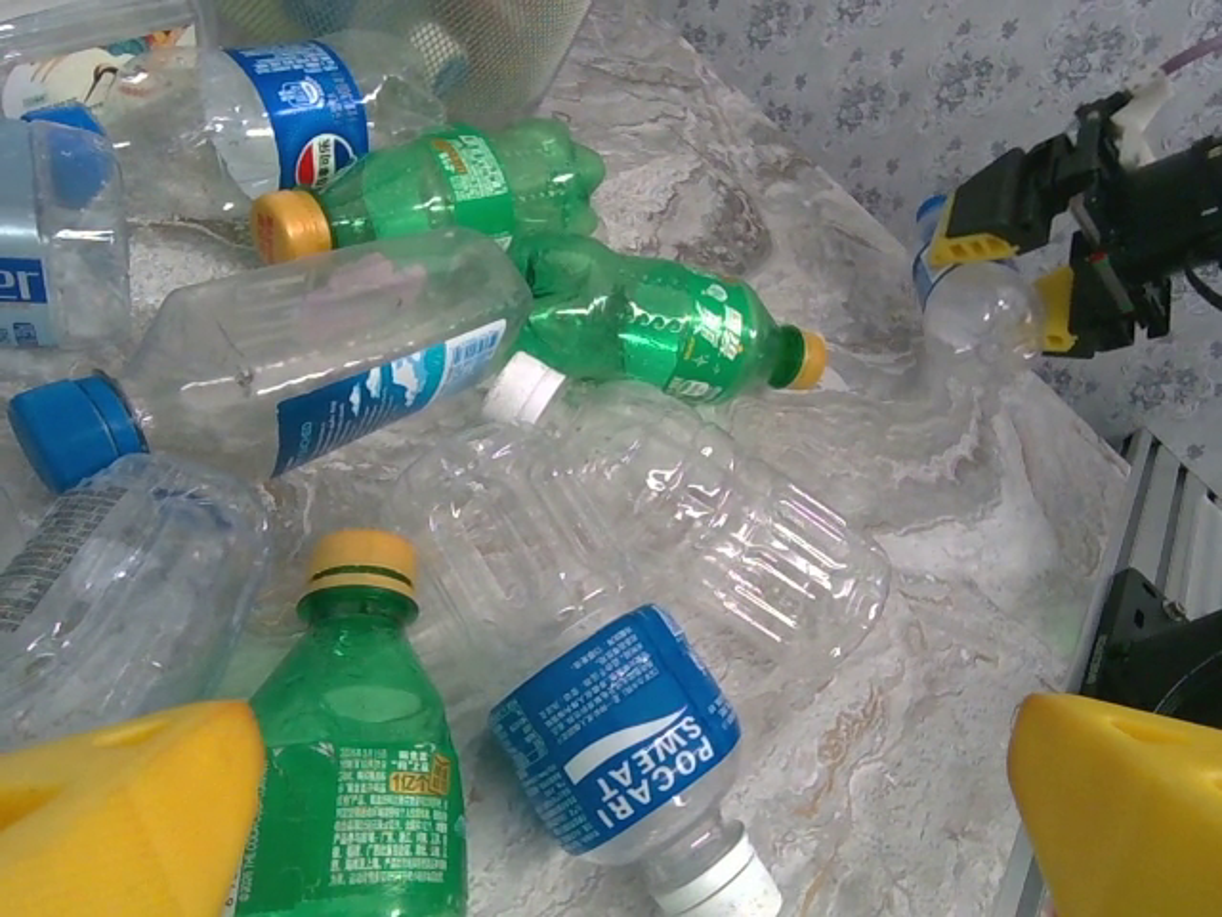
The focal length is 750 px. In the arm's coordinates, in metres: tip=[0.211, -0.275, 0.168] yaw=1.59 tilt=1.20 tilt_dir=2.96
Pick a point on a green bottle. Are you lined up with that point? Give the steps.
Green bottle: pixel (365, 784)
Where the gripper would land if it went straight down: (433, 881)
Error right in the image ≈ -0.019 m
Error up in the image ≈ 0.017 m
Image right, in the arm's axes = (cos(yaw), sin(yaw)) = (cos(1.59), sin(1.59)) = (-0.019, 1.000)
Image up, in the arm's axes = (-sin(yaw), cos(yaw)) = (-1.000, -0.019)
Move = error right × image right + error up × image up = -0.019 × (-0.019, 1.000) + 0.017 × (-1.000, -0.019) = (-0.017, -0.019) m
Goal = tip + move = (0.211, -0.275) + (-0.017, -0.019) = (0.194, -0.294) m
Distance to move = √((-0.017)² + (-0.019)²) = 0.025 m
Lined up (within 0.02 m)? 0.025 ≥ 0.02, so no
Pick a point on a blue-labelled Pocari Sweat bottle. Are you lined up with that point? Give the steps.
Blue-labelled Pocari Sweat bottle: pixel (621, 755)
Where the gripper would land if it went straight down: (433, 881)
Error right in the image ≈ 0.044 m
Error up in the image ≈ 0.034 m
Image right, in the arm's axes = (cos(yaw), sin(yaw)) = (cos(1.59), sin(1.59)) = (-0.019, 1.000)
Image up, in the arm's axes = (-sin(yaw), cos(yaw)) = (-1.000, -0.019)
Move = error right × image right + error up × image up = 0.044 × (-0.019, 1.000) + 0.034 × (-1.000, -0.019) = (-0.035, 0.043) m
Goal = tip + move = (0.211, -0.275) + (-0.035, 0.043) = (0.176, -0.232) m
Distance to move = √((-0.035)² + 0.043²) = 0.055 m
Lined up (within 0.02 m)? 0.055 ≥ 0.02, so no
